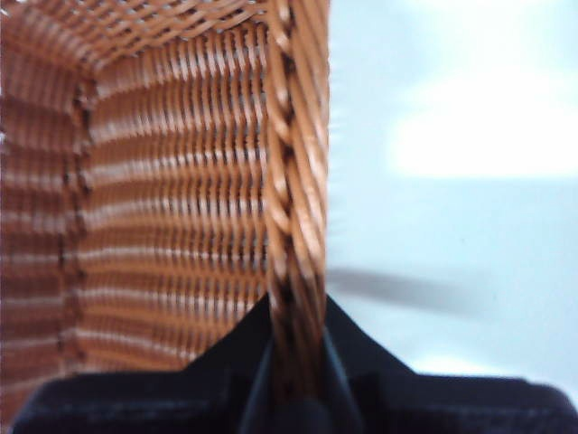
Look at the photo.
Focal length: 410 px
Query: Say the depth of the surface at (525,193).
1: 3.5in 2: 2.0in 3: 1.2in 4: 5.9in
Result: 4
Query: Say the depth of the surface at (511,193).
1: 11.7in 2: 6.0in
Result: 2
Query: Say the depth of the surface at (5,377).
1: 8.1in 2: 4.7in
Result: 1
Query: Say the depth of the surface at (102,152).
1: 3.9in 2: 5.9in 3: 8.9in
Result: 3
